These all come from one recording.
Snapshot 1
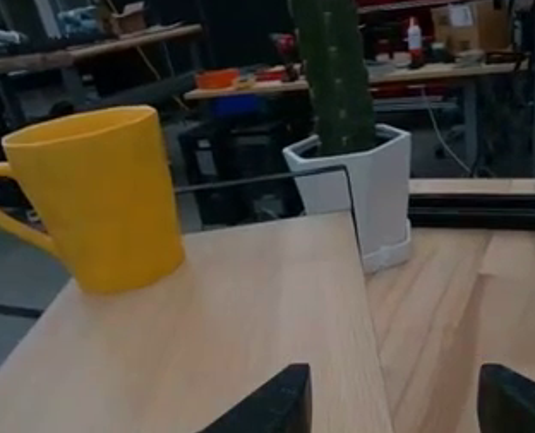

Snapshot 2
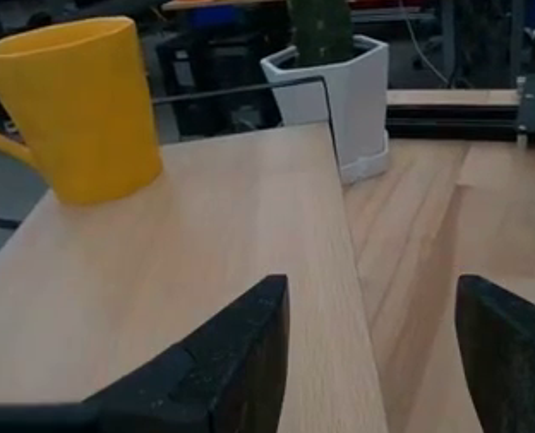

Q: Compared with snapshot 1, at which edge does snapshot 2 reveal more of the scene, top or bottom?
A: bottom
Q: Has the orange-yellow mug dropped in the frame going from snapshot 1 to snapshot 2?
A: no
